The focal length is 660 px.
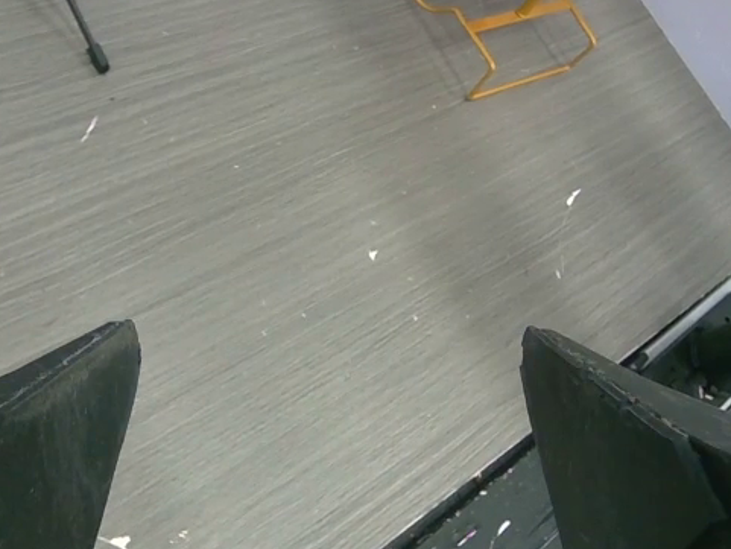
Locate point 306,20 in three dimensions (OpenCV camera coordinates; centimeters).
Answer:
(-5.5, -23.4, 59.6)

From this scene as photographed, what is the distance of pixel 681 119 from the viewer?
75.7cm

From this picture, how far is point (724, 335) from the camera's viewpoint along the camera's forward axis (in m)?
0.612

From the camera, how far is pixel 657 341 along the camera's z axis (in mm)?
634

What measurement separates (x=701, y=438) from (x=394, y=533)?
16.99 inches

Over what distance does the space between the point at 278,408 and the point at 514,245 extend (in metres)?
0.267

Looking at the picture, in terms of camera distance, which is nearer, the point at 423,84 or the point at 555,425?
the point at 555,425

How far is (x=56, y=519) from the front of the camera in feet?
0.343

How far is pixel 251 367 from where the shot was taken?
0.476 meters

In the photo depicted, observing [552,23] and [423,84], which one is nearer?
[423,84]

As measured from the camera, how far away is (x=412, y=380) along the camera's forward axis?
1.714 feet

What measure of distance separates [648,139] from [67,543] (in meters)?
0.737

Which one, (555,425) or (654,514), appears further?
(555,425)

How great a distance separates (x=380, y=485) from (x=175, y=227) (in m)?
0.244

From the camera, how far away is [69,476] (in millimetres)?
109

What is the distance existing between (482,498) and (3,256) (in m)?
0.390

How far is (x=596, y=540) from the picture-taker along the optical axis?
10.8cm

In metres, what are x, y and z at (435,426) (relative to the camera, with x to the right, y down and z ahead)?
(0.054, 0.118, 0.517)

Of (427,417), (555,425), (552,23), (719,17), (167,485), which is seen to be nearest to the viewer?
(555,425)

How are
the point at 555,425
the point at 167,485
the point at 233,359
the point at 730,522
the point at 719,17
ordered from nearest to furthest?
the point at 730,522, the point at 555,425, the point at 167,485, the point at 233,359, the point at 719,17

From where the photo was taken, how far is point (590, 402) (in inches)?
4.31

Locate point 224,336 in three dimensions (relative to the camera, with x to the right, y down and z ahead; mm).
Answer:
(-103, 45, 475)

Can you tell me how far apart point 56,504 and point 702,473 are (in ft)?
0.308
